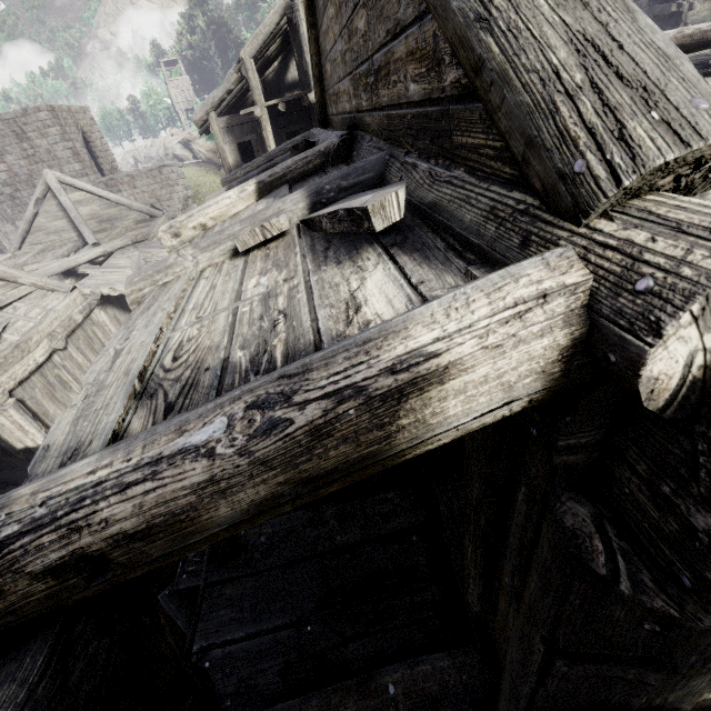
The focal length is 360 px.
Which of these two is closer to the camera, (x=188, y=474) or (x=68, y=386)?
(x=188, y=474)

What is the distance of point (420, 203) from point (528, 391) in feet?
4.43

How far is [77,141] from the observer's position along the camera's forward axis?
24391 millimetres

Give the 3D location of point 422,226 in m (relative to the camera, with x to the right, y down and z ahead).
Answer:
(0.35, -0.67, 1.84)

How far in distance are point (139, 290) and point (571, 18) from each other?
300 centimetres

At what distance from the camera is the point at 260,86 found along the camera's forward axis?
15.1 metres

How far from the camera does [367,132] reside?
372 centimetres

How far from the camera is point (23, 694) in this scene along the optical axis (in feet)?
3.45

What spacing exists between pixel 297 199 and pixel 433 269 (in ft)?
5.80

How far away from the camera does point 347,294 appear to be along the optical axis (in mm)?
1574

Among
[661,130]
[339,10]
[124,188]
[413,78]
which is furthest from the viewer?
[124,188]

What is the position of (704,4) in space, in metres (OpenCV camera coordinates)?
(34.92, -35.03, 35.53)

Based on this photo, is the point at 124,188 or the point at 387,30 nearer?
the point at 387,30

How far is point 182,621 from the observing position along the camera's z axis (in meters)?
3.53

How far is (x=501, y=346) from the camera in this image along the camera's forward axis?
35.9 inches

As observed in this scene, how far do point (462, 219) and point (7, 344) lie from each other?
1279 cm

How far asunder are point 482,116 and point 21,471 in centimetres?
1354

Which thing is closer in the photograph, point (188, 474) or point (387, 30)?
point (188, 474)

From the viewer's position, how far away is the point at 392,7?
2.06m

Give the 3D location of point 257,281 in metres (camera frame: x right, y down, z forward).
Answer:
(-0.59, -0.44, 2.13)

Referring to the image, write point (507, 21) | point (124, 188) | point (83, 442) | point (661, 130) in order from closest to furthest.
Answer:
point (661, 130)
point (507, 21)
point (83, 442)
point (124, 188)

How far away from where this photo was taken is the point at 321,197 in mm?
2760

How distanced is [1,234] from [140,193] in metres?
9.87
